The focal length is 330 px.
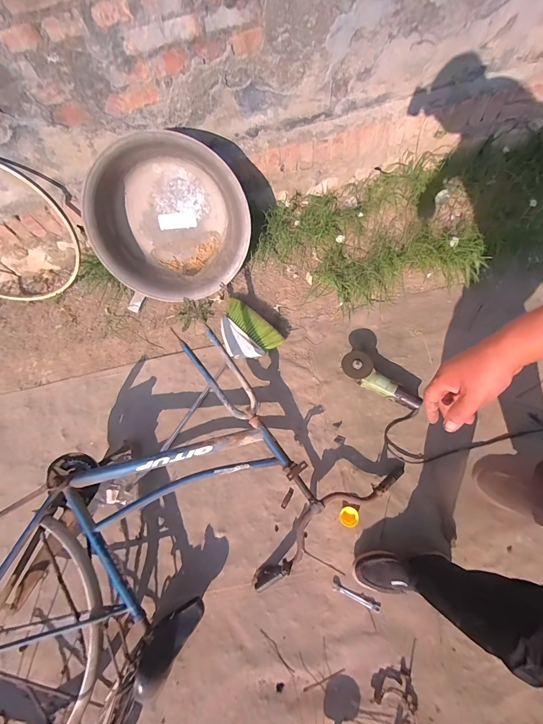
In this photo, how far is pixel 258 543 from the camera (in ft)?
3.33

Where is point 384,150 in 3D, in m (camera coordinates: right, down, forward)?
(0.464, -0.872, 1.357)

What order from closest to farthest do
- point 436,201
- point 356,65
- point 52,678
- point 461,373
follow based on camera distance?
point 461,373 → point 52,678 → point 356,65 → point 436,201

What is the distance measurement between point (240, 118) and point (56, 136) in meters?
0.62

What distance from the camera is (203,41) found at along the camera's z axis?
967 mm

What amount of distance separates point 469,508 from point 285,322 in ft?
2.82

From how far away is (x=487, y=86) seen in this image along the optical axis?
4.010 feet

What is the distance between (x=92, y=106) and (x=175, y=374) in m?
0.91

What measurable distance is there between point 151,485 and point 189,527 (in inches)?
7.52

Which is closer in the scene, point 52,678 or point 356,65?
point 52,678

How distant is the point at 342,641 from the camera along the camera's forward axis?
0.90 m

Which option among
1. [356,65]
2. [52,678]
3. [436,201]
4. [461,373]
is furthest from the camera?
[436,201]

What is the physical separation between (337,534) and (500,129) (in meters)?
1.68

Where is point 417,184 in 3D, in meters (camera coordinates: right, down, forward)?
(0.611, -0.742, 1.381)

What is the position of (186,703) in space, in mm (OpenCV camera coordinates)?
(-225, 901, 869)

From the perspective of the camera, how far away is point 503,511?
0.95 meters

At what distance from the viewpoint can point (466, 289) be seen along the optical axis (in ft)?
3.90

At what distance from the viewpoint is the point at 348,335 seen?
1.21 metres

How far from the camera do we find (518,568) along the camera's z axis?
90.3 centimetres

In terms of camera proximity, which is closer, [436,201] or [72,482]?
[72,482]

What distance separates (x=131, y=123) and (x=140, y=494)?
4.086 ft

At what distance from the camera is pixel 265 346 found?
1227 millimetres

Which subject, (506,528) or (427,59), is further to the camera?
(427,59)
